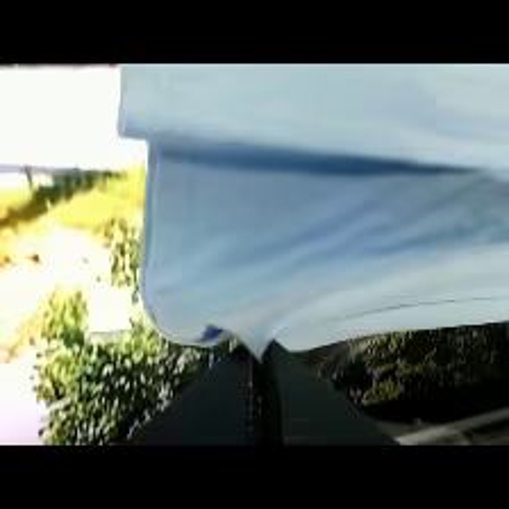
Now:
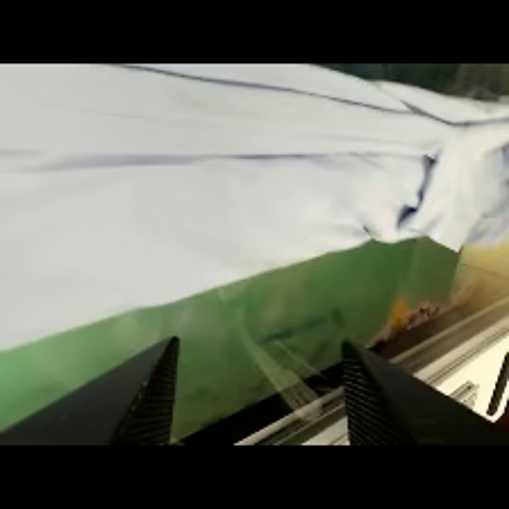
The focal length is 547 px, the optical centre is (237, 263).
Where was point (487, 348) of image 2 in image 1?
out of view
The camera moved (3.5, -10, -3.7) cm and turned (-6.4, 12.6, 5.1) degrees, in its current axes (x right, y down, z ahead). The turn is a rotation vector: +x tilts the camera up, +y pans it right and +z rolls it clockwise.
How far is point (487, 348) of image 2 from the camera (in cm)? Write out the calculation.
Match in image 1: out of view, so can't triangulate
Depth by eye: about 93.0 cm
